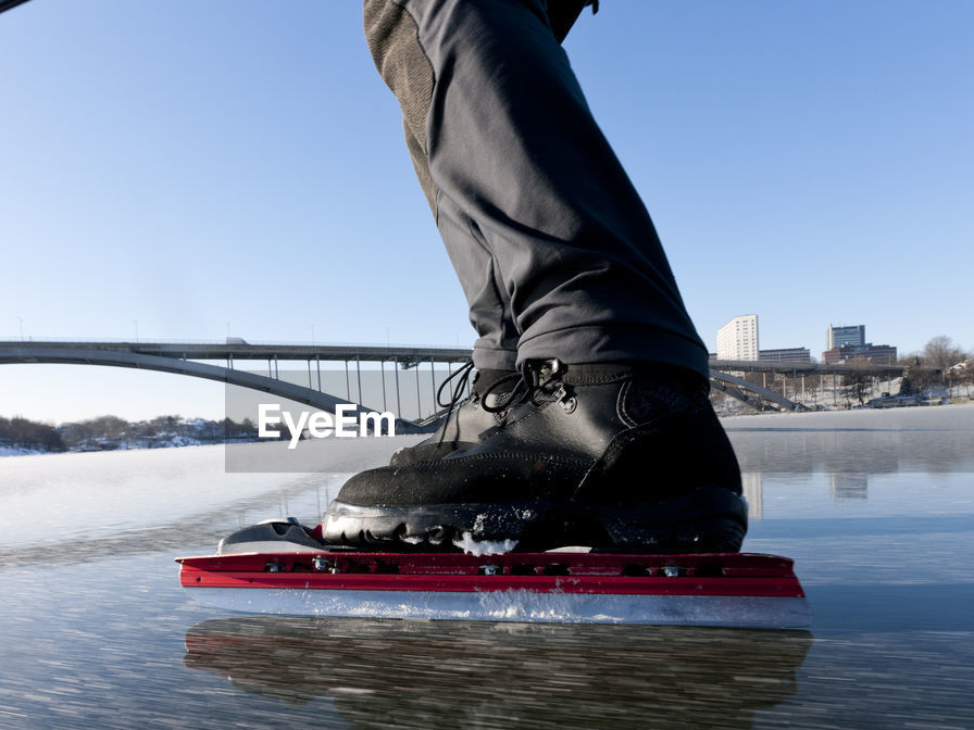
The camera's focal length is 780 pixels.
### Between the boot sole at (x=548, y=524) and the black leather boot at (x=564, y=473), what's the distance? I need it in metres. Digits only.
0.041

### Okay, and how long is the boot sole at (x=548, y=524)? I need it in metres. Digits only.
0.309

### How long is the black leather boot at (x=564, y=473) please? I need it in metres. Digits only.
0.301

